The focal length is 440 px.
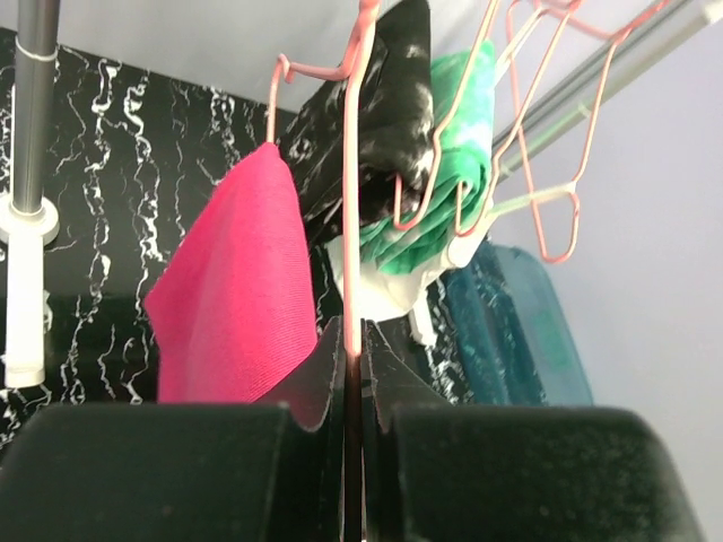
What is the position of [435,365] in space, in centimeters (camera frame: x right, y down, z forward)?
(12.1, 15.1, 73.7)

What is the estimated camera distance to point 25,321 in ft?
1.421

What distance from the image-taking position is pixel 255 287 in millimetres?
214

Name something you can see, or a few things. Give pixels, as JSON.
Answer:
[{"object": "extra empty pink hanger", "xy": [575, 211]}, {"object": "wire", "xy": [353, 226]}]

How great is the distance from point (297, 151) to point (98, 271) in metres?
0.271

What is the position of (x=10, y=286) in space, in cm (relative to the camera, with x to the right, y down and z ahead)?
(-35.6, 1.1, 44.0)

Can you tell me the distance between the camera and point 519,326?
0.908 meters

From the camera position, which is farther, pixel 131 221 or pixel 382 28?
pixel 131 221

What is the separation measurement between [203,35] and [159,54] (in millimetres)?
75

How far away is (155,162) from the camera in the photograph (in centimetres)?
61.3

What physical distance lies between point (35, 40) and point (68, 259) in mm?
272

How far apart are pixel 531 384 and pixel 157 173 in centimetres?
74.8

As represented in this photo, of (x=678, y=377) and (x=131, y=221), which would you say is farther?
(x=678, y=377)

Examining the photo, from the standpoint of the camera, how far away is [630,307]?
0.771 metres

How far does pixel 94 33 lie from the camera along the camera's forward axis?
0.606 metres

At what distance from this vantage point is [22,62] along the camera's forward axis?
310 mm

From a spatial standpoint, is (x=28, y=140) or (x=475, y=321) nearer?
(x=28, y=140)

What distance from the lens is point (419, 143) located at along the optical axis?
1.154ft
